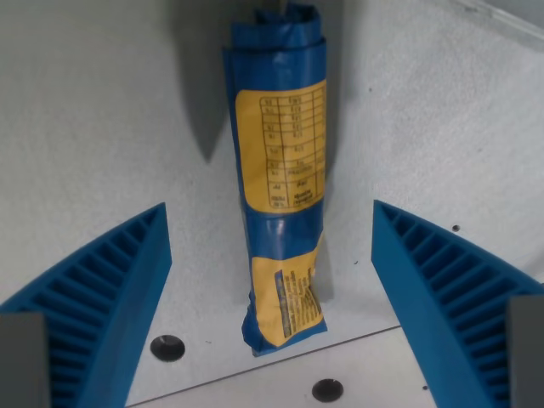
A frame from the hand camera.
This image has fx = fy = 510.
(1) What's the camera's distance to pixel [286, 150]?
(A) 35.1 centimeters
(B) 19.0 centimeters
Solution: (B)
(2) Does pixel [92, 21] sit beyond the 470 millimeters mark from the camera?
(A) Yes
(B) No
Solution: (B)
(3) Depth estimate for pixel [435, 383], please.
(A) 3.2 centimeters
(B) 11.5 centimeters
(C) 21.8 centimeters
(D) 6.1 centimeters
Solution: (B)
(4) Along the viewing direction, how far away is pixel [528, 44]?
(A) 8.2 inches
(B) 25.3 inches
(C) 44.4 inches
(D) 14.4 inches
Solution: (A)
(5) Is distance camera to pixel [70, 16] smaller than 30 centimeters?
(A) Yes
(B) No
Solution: (A)
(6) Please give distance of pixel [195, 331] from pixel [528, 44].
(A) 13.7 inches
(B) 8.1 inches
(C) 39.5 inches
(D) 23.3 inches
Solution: (B)
